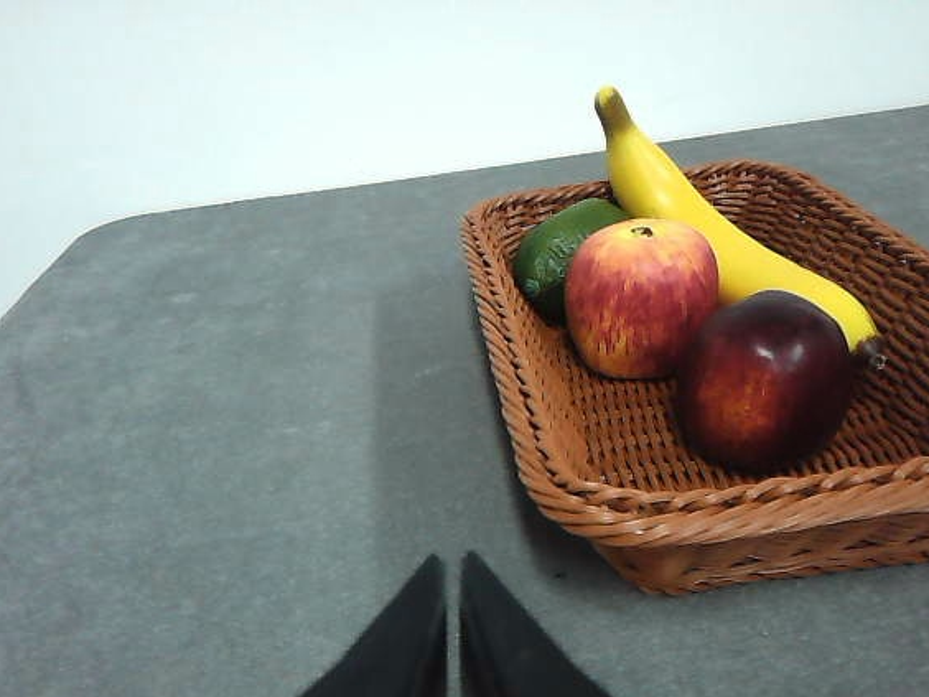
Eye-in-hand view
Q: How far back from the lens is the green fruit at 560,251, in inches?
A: 15.2 inches
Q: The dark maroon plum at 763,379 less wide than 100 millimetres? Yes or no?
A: Yes
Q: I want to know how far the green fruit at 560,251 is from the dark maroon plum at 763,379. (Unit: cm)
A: 14.9 centimetres
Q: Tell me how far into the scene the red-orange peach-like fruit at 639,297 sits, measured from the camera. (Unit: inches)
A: 12.6 inches
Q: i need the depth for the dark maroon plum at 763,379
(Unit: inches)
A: 10.4 inches
